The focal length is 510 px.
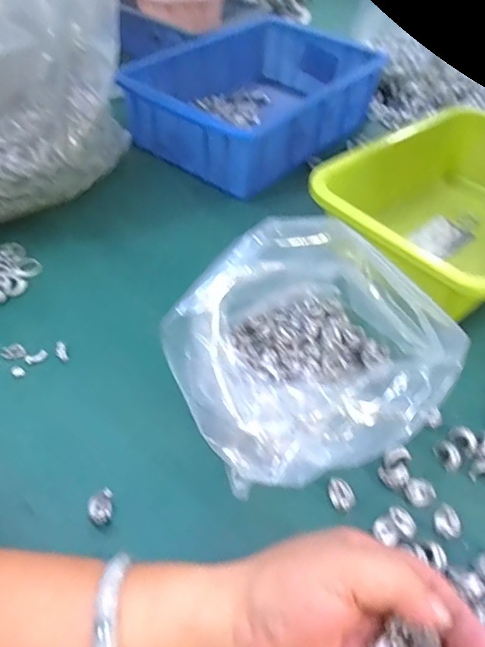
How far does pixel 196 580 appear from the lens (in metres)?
0.230

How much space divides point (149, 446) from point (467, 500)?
216 millimetres

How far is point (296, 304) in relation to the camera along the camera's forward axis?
41.7 centimetres

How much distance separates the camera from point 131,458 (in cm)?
34.8

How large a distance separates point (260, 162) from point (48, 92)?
8.29 inches

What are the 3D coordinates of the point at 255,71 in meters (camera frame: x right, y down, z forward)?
(0.019, -0.368, 0.747)

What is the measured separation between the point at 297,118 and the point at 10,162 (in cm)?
29.2

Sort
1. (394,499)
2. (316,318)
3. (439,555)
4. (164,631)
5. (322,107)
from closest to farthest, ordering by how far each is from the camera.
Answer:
(164,631)
(439,555)
(394,499)
(316,318)
(322,107)

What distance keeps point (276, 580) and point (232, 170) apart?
417mm

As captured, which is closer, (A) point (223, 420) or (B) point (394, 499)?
(A) point (223, 420)

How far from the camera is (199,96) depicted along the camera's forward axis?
67.6 cm

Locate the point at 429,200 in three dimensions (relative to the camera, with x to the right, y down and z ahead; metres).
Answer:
(0.197, -0.129, 0.539)

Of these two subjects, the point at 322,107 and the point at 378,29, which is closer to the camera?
the point at 322,107

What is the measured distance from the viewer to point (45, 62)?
407 mm

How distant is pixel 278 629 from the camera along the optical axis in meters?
0.207

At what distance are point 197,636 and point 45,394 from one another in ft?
0.723

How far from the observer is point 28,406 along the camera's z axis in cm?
37.1

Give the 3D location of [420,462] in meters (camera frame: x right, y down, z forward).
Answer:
(0.123, 0.095, 0.351)

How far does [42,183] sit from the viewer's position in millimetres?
447

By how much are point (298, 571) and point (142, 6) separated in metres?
0.821

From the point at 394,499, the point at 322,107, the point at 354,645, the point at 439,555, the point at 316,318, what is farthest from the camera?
the point at 322,107

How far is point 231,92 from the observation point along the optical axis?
2.374 feet

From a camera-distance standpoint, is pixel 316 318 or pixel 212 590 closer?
pixel 212 590
